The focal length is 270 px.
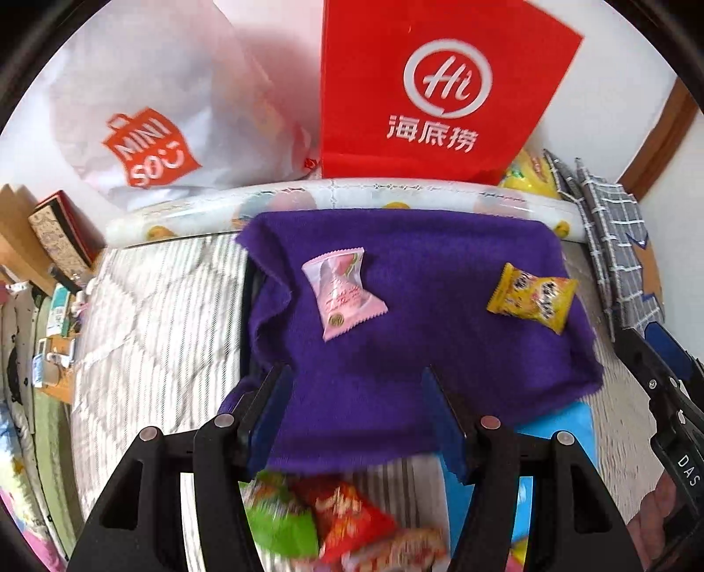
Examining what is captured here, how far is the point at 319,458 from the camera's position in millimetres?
150

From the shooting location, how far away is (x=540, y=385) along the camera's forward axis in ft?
0.699

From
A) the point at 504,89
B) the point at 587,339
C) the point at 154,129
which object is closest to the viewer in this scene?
the point at 154,129

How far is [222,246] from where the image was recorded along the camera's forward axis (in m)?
0.254

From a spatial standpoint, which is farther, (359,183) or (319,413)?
(359,183)

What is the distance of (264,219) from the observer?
0.225 meters

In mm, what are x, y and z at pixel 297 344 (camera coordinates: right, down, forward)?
(-48, 36, 212)

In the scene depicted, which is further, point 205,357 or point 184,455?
point 205,357

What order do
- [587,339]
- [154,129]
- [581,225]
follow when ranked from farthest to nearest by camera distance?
[581,225] > [587,339] > [154,129]

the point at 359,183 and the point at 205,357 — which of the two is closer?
the point at 205,357

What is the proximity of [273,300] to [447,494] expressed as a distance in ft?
0.616

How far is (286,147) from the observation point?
25.3 centimetres

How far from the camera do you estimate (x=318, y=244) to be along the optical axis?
0.813 ft

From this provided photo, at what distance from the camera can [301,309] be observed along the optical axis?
22.6cm

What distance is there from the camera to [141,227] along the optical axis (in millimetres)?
213

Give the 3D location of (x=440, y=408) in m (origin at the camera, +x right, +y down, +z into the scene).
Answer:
(0.029, 0.039, 0.087)

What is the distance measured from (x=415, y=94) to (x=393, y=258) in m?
0.163

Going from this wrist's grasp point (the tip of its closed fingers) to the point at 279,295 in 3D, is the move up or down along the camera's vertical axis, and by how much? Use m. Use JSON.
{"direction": "up", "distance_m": 0.038}

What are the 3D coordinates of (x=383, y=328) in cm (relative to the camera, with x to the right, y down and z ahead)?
(2.2, 2.5, 22.7)

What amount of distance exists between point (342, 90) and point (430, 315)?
221 mm

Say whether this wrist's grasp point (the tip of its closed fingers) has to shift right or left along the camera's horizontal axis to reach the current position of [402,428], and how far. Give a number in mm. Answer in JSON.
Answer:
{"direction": "right", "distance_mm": 35}

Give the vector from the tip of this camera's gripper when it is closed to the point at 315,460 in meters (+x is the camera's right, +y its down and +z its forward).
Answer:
(-0.026, 0.067, 0.018)

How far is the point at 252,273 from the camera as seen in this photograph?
8.13 inches

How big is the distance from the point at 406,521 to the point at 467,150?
358 mm

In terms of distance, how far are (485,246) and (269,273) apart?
0.226m

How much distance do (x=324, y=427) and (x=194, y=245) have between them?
0.739 ft

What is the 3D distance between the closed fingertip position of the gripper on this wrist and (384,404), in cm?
8.5
